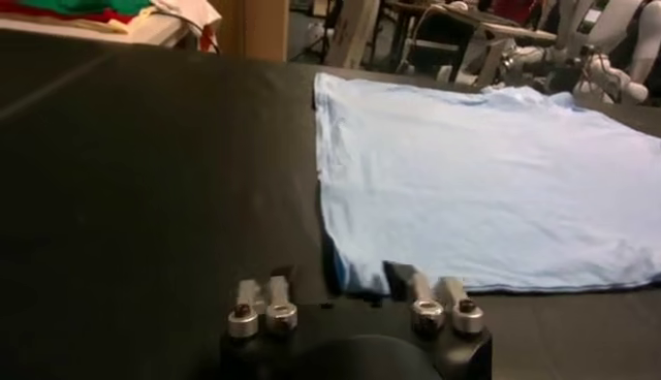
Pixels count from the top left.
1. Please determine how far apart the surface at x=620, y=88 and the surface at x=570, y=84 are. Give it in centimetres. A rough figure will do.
31 cm
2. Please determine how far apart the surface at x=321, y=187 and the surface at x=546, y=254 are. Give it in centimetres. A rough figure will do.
20 cm
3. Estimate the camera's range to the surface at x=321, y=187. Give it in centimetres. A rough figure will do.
32 cm
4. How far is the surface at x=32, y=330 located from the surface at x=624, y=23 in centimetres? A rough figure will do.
226 cm
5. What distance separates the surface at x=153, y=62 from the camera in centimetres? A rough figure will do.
52 cm
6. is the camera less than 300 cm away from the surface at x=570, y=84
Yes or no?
yes
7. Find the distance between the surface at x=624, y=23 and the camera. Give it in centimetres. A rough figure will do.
159 cm
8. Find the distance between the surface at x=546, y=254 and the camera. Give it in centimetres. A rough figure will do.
29 cm
